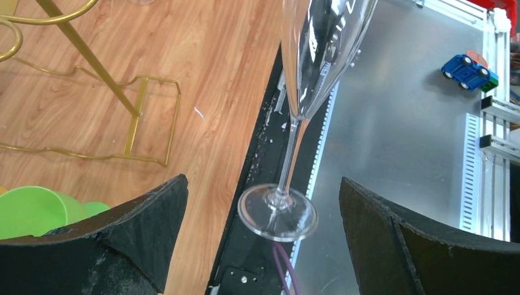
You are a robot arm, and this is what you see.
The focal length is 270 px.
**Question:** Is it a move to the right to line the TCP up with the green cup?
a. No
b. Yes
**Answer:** a.

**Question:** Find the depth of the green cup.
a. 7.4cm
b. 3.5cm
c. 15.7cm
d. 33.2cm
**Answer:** d.

